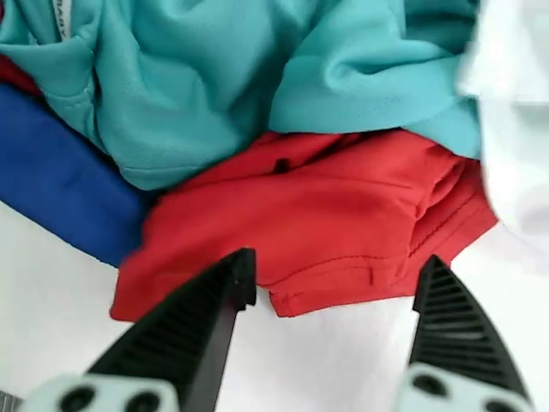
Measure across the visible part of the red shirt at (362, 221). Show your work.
Real size: about 14.4 cm
Opposite edges: (143, 228), (495, 217)
Apparent size = sqrt((495 - 143)^2 + (228 - 217)^2) = 352 px
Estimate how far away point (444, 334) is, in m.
0.09
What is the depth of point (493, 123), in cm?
13.8
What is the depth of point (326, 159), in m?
0.14
